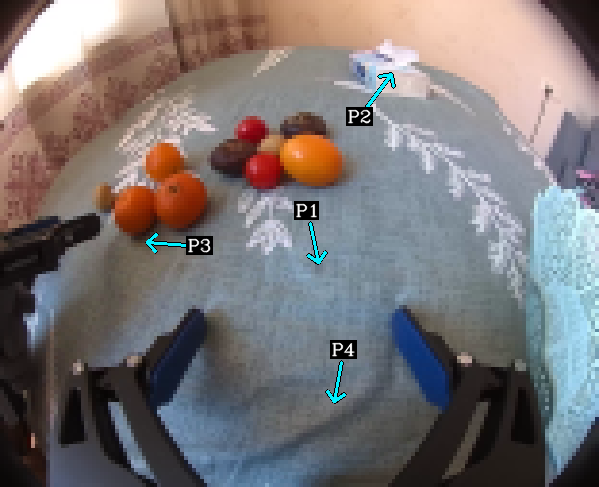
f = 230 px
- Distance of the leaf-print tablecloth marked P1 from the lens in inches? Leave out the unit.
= 5.0
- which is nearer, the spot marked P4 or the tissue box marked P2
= spot marked P4
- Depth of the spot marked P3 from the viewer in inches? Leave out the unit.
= 5.7
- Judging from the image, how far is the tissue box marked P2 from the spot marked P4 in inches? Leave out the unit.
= 14.0
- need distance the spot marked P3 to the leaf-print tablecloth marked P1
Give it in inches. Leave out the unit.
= 4.9
